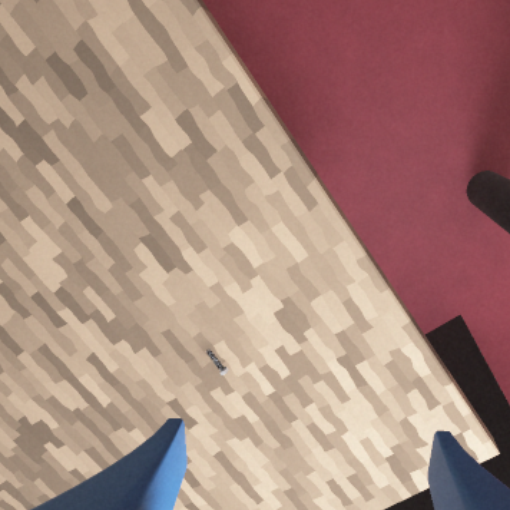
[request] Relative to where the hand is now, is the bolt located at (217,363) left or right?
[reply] Easy: left.
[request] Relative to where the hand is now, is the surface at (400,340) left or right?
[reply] Easy: right.
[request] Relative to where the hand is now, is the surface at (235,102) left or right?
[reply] Easy: left.
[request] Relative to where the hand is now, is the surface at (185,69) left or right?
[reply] Easy: left.
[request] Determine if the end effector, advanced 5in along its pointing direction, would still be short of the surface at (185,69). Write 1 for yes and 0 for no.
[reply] 1
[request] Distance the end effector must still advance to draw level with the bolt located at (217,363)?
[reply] About 27.9cm along the axis.
